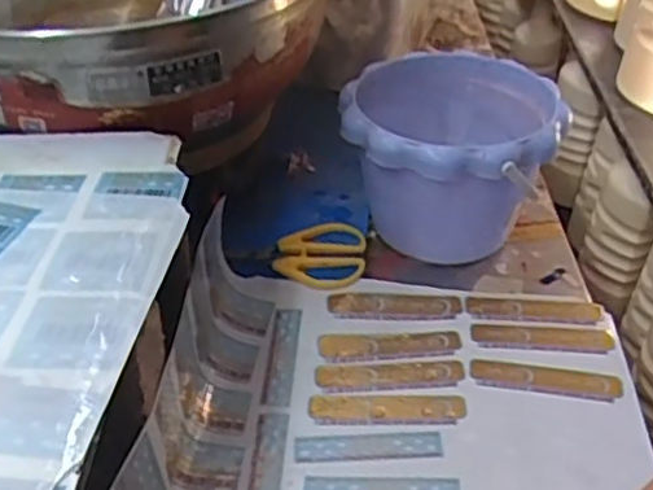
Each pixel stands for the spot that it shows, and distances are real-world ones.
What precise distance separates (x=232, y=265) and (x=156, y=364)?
17.4cm

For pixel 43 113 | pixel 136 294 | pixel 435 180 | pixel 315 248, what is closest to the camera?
pixel 136 294

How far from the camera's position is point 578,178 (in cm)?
105.8

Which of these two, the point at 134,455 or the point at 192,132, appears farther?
the point at 192,132

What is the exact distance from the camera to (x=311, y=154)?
2.322 feet

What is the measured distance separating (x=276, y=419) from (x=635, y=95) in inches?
19.38

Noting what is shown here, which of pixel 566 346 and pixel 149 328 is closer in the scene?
pixel 149 328

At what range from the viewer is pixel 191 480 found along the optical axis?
0.441 m

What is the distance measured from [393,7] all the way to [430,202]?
24.2 centimetres

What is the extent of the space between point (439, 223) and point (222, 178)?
6.28 inches

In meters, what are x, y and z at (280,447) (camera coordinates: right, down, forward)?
(-0.026, 0.117, 0.465)

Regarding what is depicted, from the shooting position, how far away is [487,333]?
0.536m

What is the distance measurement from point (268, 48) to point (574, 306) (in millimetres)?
271

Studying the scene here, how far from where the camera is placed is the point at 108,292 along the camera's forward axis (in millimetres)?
368

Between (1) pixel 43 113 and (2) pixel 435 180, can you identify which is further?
(2) pixel 435 180

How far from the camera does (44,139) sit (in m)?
0.471

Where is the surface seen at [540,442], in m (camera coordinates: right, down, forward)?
(0.124, 0.114, 0.462)

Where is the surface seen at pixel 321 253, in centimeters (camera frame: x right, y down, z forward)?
(-0.3, 0.6, 58.2)

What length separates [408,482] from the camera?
1.444 ft

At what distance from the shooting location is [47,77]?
449 mm

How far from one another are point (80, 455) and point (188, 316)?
168 mm

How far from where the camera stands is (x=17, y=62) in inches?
17.48

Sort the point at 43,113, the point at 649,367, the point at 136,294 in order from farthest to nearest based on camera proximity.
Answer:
the point at 649,367, the point at 43,113, the point at 136,294
